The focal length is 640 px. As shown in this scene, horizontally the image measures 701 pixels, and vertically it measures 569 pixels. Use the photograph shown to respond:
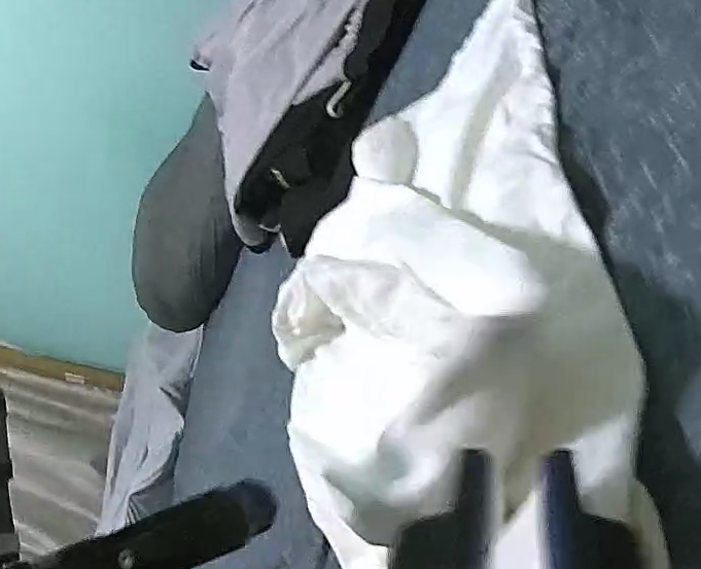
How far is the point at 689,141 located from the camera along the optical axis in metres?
0.173

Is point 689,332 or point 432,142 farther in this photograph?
point 432,142

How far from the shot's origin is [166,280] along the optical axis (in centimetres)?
142.8

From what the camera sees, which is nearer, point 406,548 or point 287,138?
point 406,548

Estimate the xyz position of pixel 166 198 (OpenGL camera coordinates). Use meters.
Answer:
(-0.430, 0.195, -1.401)

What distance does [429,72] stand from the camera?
486mm

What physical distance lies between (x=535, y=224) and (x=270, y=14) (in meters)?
0.716

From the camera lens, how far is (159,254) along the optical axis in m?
1.419

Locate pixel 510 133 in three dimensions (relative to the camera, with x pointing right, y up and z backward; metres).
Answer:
(0.070, 0.069, -0.273)

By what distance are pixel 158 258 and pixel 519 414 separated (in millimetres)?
1350

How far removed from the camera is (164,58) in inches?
53.35

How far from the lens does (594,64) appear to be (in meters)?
0.243

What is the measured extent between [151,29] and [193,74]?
0.491ft

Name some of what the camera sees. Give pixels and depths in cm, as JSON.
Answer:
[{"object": "grey garment", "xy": [322, 14], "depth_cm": 69.5}]

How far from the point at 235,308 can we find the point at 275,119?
0.495 meters

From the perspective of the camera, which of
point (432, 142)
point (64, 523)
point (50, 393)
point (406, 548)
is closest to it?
point (406, 548)

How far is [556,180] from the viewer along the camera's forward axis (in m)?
0.228

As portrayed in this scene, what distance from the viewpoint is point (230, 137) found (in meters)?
0.847
